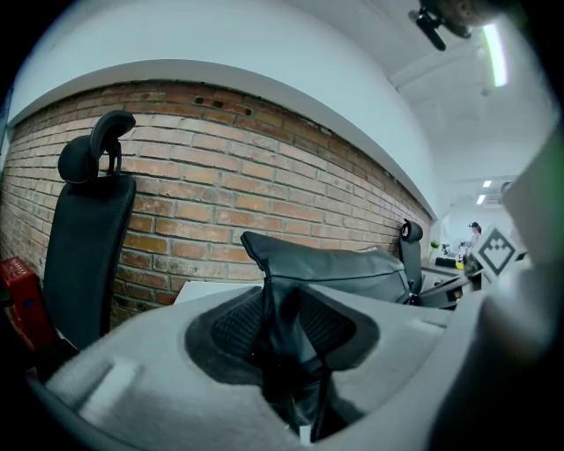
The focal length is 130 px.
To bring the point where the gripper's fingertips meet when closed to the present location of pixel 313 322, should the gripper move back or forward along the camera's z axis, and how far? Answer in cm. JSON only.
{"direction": "back", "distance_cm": 3.2}

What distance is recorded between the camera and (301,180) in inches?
19.72

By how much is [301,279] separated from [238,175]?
1.298 feet

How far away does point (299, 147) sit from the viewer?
0.493 m

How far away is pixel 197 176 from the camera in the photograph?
0.357 m

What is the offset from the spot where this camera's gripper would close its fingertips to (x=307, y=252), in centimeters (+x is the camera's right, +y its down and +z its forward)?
(1.8, -2.5, 2.0)

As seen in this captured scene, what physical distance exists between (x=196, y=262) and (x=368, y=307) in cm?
44.4

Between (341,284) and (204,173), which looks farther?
(204,173)

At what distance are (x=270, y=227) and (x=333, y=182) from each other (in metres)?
0.356

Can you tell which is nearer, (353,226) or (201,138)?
(201,138)

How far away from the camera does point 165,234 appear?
1.059 ft

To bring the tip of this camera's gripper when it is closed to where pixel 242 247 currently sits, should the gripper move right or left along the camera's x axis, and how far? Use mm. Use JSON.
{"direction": "left", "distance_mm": 137}

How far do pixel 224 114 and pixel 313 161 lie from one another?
389 mm

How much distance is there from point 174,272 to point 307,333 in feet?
1.446

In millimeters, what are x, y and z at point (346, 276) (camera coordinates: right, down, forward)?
(71, 58, 132)

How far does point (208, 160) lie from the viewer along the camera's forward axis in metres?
0.367

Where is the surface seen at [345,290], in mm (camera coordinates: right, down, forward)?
(67, 70, 124)

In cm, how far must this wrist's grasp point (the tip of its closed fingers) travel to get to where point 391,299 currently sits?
15.5

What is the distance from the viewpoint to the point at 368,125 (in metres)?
0.478

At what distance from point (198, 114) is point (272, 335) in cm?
59.8

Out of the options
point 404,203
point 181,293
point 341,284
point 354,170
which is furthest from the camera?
point 404,203

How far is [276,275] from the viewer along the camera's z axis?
0.101 m

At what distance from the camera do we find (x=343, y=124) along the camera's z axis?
45.4 cm

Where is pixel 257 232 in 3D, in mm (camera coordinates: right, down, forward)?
(-82, 28, 439)

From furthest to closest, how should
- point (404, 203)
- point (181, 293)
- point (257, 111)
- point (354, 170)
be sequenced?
1. point (404, 203)
2. point (354, 170)
3. point (257, 111)
4. point (181, 293)

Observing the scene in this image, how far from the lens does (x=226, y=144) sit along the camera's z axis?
385mm

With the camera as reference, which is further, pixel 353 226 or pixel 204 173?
pixel 353 226
